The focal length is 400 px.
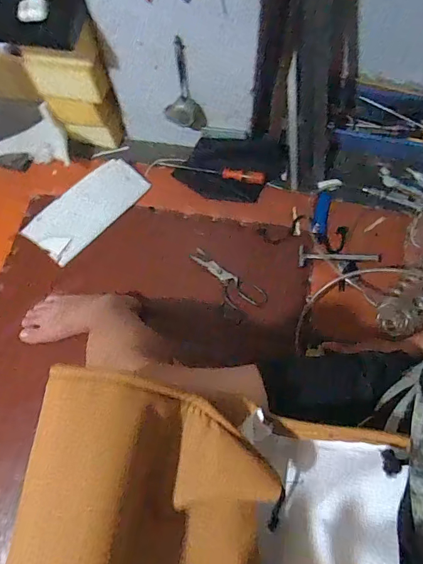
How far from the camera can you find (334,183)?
1.012 meters

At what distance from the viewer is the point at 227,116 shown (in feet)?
3.148

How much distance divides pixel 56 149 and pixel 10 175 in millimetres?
128

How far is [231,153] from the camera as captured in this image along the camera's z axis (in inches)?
39.68

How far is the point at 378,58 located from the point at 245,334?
79.4cm

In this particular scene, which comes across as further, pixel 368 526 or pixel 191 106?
pixel 191 106

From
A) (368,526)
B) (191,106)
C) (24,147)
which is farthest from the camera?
(24,147)

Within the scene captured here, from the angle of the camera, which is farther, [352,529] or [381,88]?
[381,88]

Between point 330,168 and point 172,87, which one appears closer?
point 172,87

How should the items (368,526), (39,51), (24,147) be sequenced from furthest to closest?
(24,147), (39,51), (368,526)

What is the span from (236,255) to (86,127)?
493 mm

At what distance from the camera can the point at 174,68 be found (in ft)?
2.787

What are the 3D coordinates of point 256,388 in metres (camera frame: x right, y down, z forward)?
(0.054, 0.125, 0.475)

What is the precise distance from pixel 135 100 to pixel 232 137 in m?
0.247

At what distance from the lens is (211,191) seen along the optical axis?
101.0 cm

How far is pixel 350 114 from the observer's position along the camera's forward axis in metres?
1.078

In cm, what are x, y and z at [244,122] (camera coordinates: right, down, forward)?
(8.1, -38.7, 97.3)

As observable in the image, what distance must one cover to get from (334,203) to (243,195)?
0.228 meters

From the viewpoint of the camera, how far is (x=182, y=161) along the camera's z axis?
3.387ft

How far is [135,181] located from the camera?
3.221 feet

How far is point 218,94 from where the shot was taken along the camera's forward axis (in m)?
0.909

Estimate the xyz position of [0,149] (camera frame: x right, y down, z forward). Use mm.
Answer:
(-526, -331, 1026)

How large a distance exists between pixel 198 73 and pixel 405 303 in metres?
0.657
